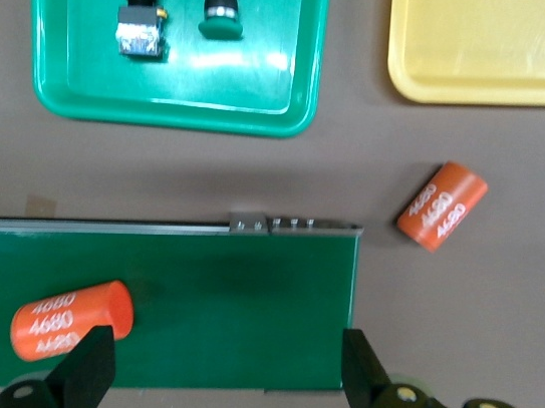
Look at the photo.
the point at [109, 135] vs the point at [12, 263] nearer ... The point at [12, 263]
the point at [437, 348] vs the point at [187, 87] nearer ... The point at [187, 87]
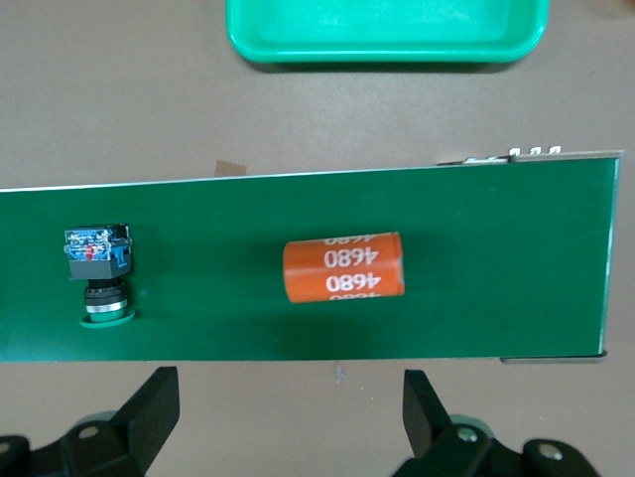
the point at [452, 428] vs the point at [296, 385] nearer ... The point at [452, 428]
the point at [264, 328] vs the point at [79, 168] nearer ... The point at [264, 328]
